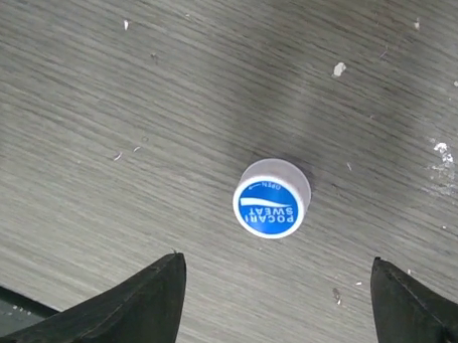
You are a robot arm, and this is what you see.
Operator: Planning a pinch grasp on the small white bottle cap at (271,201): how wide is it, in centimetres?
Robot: Maybe 2.8cm.
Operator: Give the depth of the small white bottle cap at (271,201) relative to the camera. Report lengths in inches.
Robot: Approximately 6.7in.
